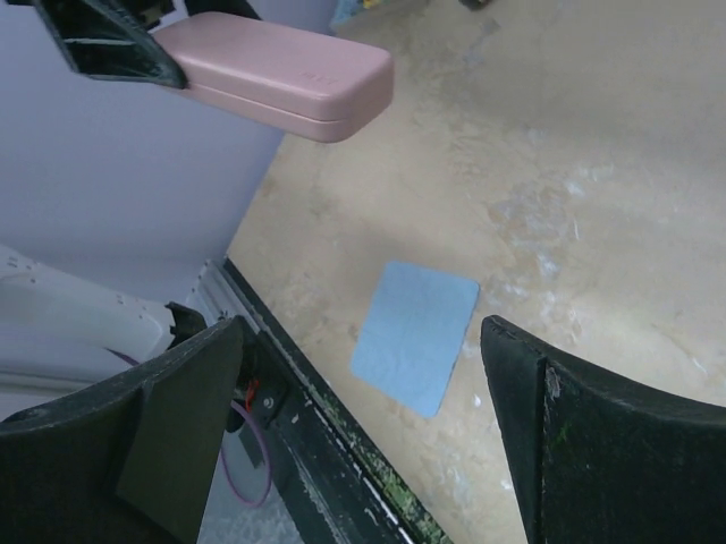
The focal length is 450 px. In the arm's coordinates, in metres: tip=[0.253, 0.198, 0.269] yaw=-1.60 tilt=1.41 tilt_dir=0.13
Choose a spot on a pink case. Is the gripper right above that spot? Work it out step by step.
Pink case: at (313, 85)
Going straight down, the gripper lands at: (625, 411)
Gap right in the image ~ -0.037 m
Gap up in the image ~ 0.143 m
Image right, in the arm's axes = (cos(yaw), sin(yaw)) = (cos(-1.60), sin(-1.60)) = (-0.029, -1.000)
Image up, in the arm's axes = (-sin(yaw), cos(yaw)) = (1.000, -0.029)
Move = gap right * image right + gap up * image up = -0.037 * (-0.029, -1.000) + 0.143 * (1.000, -0.029) = (0.144, 0.033) m
New position = tip + move = (0.253, 0.198) + (0.144, 0.033) = (0.397, 0.231) m
Length of the move = sqrt(0.144**2 + 0.033**2) = 0.148 m
Lined up (within 0.02 m)? 0.148 >= 0.02, so no
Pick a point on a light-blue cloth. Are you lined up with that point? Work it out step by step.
Light-blue cloth: at (422, 306)
Going straight down, the gripper lands at: (625, 411)
Gap right in the image ~ -0.166 m
Gap up in the image ~ 0.126 m
Image right, in the arm's axes = (cos(yaw), sin(yaw)) = (cos(-1.60), sin(-1.60)) = (-0.029, -1.000)
Image up, in the arm's axes = (-sin(yaw), cos(yaw)) = (1.000, -0.029)
Move = gap right * image right + gap up * image up = -0.166 * (-0.029, -1.000) + 0.126 * (1.000, -0.029) = (0.131, 0.162) m
New position = tip + move = (0.253, 0.198) + (0.131, 0.162) = (0.384, 0.360) m
Length of the move = sqrt(0.131**2 + 0.162**2) = 0.208 m
Lined up (within 0.02 m)? 0.208 >= 0.02, so no
